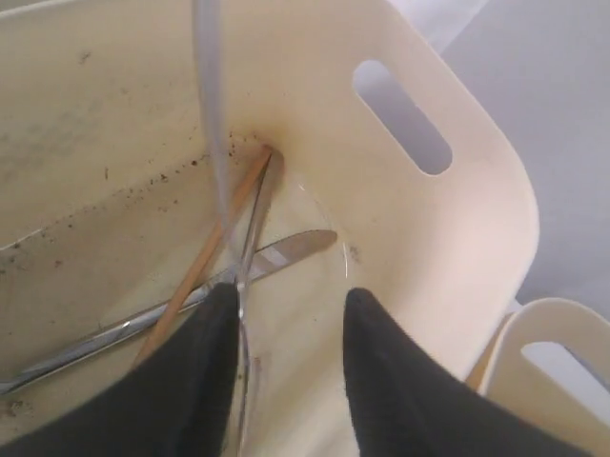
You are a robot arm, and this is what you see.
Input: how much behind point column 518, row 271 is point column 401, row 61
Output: Looks like 4.3 cm.
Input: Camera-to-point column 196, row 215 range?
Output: It's roughly 31.9 cm from the lens.
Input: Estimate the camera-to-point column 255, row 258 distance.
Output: Somewhere near 33.1 cm.
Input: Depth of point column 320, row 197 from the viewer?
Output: Point column 320, row 197 sits about 36.3 cm away.
